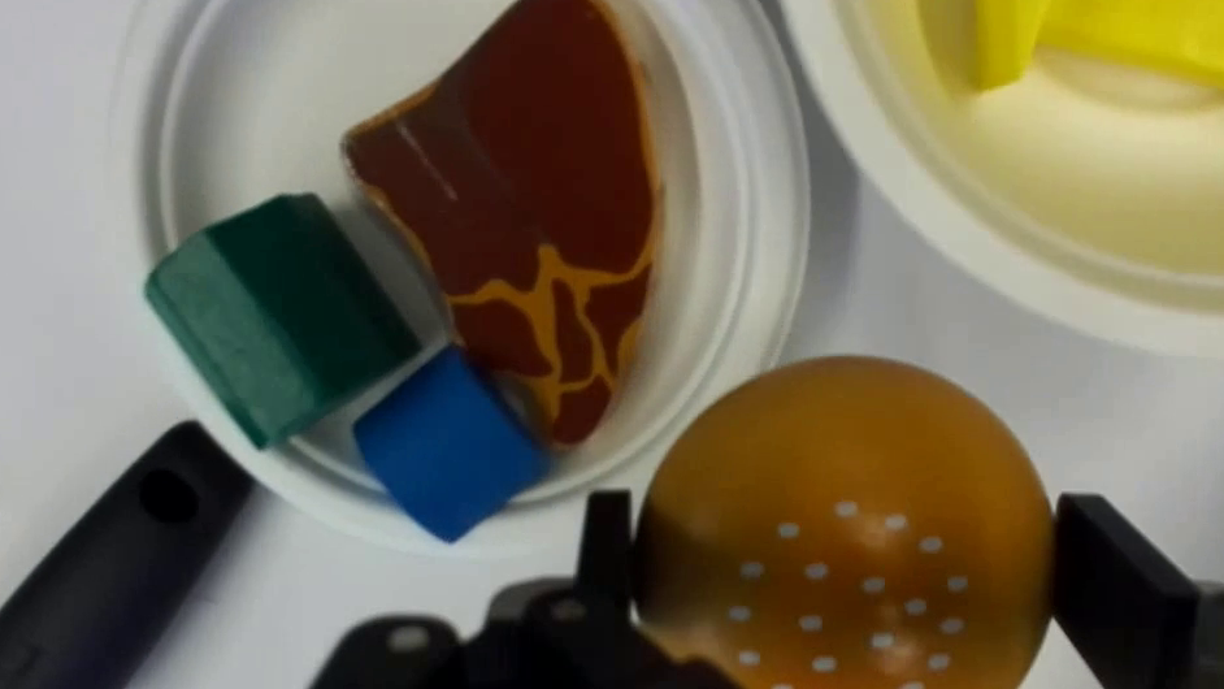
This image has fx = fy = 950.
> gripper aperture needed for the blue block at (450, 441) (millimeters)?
roughly 31 millimeters
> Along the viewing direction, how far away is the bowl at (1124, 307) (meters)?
It's 0.172 meters away.
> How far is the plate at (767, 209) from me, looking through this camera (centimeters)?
Roughly 19.0 centimeters.
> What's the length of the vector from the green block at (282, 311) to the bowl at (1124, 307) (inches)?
roughly 6.2 inches
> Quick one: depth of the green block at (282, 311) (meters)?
About 0.184 meters.
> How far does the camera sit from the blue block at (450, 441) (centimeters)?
Maybe 19.9 centimeters.
